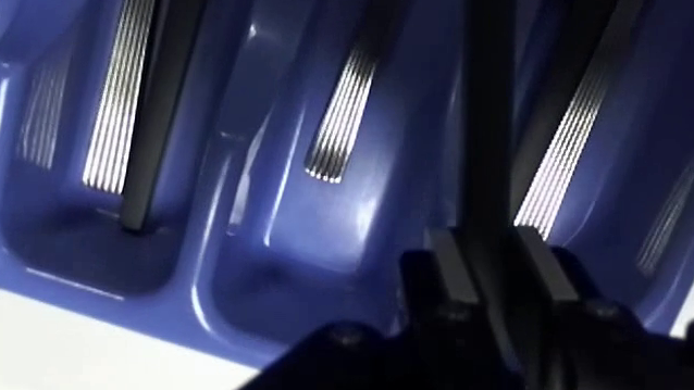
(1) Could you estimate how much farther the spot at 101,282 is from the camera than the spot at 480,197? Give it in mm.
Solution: 76 mm.
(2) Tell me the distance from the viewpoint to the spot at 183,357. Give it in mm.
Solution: 286 mm.
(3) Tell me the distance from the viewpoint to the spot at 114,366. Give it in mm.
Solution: 289 mm.
